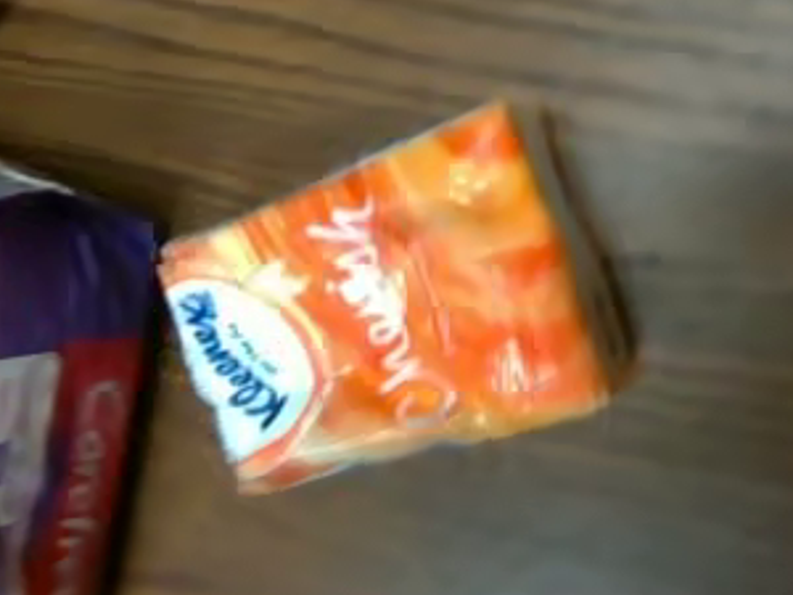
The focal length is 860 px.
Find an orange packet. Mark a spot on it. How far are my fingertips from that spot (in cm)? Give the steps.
Where the fingertips would meet: pixel (397, 502), depth ≈ 9.5 cm
Orange packet: pixel (395, 329), depth ≈ 14.4 cm
Ahead = object depth - fingertip depth = 14.4 - 9.5 = 4.9 cm
Right of the fingertips ≈ -0.1 cm
Down from the fingertips ≈ -1.1 cm
Straight-line distance = sqrt(ahead^2 + right^2 + down^2) = sqrt(4.9^2 + (-0.1)^2 + (-1.1)^2) = 5.0 cm
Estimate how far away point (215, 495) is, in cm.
19.3
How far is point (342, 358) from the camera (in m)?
0.148
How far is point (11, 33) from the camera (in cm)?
21.2
